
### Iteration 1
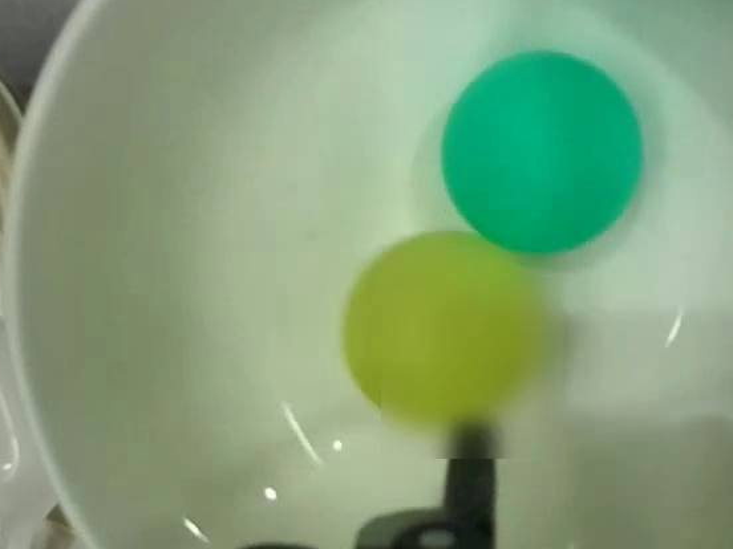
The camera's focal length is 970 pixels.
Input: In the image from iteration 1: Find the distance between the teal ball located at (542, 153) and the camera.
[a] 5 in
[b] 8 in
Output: [b]
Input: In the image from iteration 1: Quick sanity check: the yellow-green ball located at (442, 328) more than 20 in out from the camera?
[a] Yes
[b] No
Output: [b]

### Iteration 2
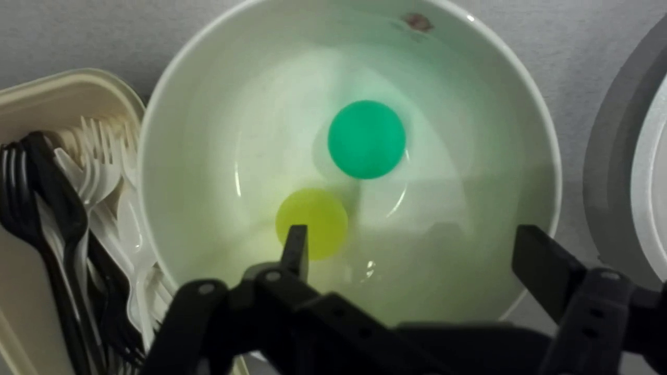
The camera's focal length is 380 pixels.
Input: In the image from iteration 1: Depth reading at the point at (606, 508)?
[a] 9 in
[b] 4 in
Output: [a]
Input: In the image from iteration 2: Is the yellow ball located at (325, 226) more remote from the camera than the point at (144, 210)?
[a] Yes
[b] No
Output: [a]
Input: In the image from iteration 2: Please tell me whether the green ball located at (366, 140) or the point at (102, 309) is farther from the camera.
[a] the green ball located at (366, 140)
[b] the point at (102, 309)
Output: [b]
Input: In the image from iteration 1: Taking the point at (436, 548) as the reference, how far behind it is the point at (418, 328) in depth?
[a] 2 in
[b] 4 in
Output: [b]
